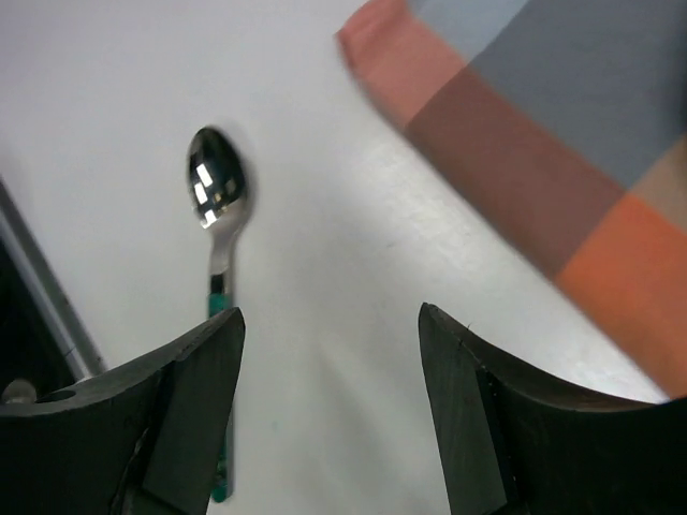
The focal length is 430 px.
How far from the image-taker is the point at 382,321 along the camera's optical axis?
0.222m

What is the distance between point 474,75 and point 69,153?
280mm

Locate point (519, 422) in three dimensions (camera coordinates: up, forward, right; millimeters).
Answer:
(-25, 64, 26)

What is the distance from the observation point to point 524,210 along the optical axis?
0.677ft

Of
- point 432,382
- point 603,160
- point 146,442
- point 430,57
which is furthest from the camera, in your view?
point 430,57

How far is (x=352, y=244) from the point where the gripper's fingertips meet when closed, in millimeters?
88

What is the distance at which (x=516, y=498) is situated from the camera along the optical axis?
0.228 feet

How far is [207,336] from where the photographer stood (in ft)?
0.370

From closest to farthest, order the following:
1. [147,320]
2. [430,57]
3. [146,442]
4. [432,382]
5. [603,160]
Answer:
1. [146,442]
2. [432,382]
3. [603,160]
4. [430,57]
5. [147,320]

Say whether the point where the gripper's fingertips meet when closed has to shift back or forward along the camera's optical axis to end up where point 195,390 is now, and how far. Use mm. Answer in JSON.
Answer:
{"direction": "back", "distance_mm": 47}

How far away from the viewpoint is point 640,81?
200 millimetres

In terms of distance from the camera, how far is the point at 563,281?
0.651 feet

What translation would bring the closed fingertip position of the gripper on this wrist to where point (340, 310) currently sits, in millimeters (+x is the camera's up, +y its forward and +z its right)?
(-8, 80, 3)

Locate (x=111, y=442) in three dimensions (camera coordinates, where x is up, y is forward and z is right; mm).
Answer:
(-28, 66, -37)

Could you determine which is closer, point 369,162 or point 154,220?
point 369,162

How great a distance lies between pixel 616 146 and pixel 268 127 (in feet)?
0.612

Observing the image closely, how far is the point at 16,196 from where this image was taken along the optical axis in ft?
1.023

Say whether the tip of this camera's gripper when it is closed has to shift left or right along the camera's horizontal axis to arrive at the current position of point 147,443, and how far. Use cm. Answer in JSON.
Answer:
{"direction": "left", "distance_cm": 3.1}

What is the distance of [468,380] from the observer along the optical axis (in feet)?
0.297

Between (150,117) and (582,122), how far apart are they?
0.858 feet

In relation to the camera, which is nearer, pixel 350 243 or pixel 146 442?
pixel 146 442

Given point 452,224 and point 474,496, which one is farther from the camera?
point 452,224

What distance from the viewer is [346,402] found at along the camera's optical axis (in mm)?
222

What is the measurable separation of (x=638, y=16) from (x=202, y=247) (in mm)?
261

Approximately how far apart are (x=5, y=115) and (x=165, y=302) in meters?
0.216

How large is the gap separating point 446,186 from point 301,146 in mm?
88

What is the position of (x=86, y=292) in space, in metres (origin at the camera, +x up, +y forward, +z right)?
(-0.021, 0.281, -0.173)
